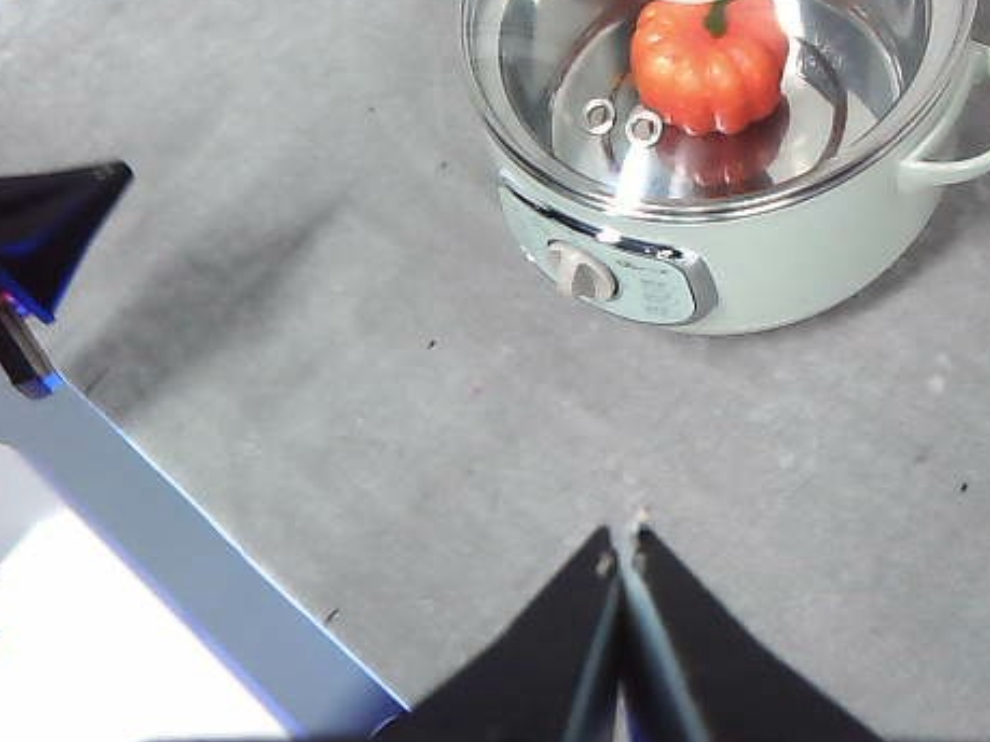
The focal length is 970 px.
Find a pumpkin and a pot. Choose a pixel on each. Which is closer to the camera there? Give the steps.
Pumpkin: at (704, 59), depth ≈ 47.6 cm
Pot: at (743, 231), depth ≈ 41.7 cm
Compare the depths: 41.7 < 47.6
Answer: pot
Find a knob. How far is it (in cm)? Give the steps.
Position in the image: (579, 275)
Edge pixels: (549, 259), (615, 292)
Span in pixels = √((615 − 549)² + (292 − 259)²) = 74 px
Physical span ≈ 3.6 cm
Distance = focal length × physical span / span in pixels = 970 × 3.6 / 74 = 47.2 cm
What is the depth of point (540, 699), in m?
0.09
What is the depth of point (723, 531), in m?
0.49
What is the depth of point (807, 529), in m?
0.49
